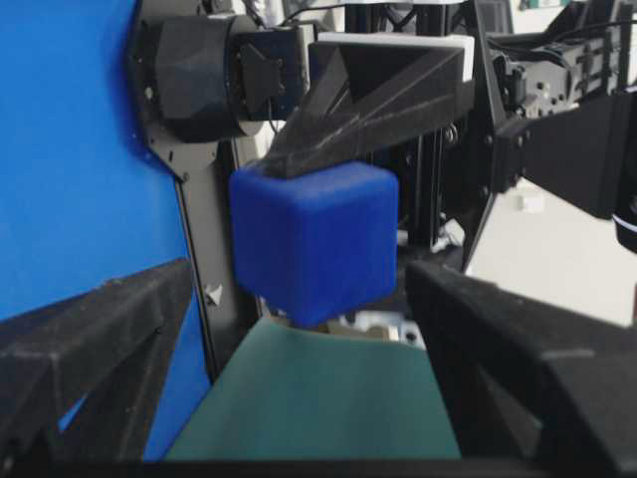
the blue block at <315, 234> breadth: 5.0 centimeters
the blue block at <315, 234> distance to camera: 17.6 centimeters
